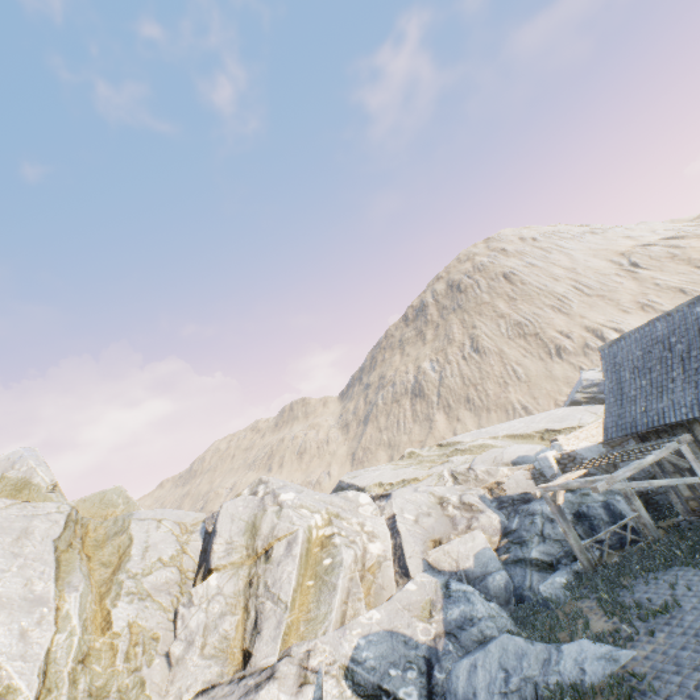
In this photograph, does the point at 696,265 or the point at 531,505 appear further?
the point at 696,265

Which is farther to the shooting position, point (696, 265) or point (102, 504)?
point (696, 265)

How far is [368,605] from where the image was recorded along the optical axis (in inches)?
544

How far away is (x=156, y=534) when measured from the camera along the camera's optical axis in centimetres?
1653

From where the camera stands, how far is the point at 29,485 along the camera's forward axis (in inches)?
625

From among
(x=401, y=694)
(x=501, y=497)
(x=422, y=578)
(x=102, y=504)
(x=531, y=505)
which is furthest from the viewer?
(x=102, y=504)

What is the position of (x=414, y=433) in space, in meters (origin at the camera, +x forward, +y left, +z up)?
(74.23, -11.39, -15.03)

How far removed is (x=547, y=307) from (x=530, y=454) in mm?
59744

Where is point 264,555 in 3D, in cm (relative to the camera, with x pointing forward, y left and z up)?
(1441, 302, -729)

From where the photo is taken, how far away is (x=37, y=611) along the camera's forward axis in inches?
445

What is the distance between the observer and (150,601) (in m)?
13.7

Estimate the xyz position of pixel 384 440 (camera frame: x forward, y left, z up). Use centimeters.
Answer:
(7880, -642, -1748)

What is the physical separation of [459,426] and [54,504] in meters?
59.9

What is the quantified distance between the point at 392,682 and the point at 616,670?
4.98 meters

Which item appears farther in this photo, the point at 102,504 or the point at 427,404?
the point at 427,404

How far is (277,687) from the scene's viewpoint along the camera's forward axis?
1018 cm

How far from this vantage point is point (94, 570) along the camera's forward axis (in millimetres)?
14516

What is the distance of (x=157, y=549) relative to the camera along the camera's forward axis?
15.9 m

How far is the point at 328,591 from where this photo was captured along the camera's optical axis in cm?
1286

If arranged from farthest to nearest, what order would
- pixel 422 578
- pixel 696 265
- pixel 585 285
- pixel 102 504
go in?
pixel 585 285, pixel 696 265, pixel 102 504, pixel 422 578

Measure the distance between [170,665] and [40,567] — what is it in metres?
5.10

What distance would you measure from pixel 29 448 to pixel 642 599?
869 inches

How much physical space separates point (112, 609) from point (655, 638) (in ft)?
48.8
